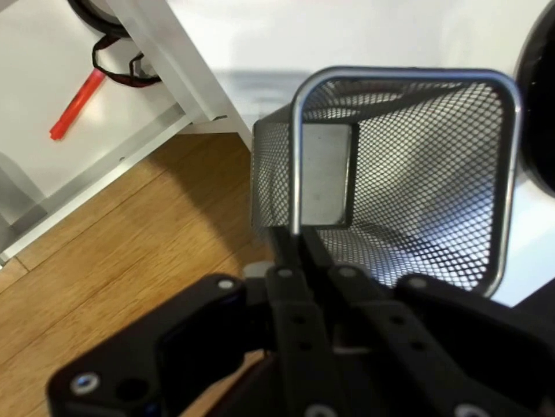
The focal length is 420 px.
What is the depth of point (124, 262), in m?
1.04
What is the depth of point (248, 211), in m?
1.10
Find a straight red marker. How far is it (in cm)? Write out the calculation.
Pixel: (58, 132)
Endpoints: (53, 139), (101, 71)
Apparent size = sqrt((101 - 53)^2 + (139 - 71)^2) = 83 px
Physical size: about 12.2 cm
Depth = focal length * physical size / apparent size = 420 * 12.2 / 83 = 61.7 cm
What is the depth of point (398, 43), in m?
0.31
